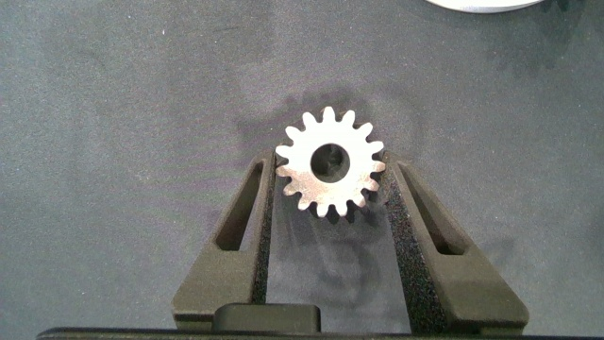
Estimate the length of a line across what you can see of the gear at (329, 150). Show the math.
Actual size ≈ 3.9 cm
Edge pixels: (327, 107), (332, 204)
Apparent size = √((332 - 327)² + (204 - 107)²) = 97 px
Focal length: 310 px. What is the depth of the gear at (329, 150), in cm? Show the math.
Distance = focal length · actual size / apparent size = 310 · 3.9 / 97 = 12.5 cm
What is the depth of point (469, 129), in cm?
14.4
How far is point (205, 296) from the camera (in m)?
0.066
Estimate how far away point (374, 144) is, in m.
0.123
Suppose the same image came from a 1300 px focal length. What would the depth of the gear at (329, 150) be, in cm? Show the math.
Distance = focal length · actual size / apparent size = 1300 · 3.9 / 97 = 52.3 cm
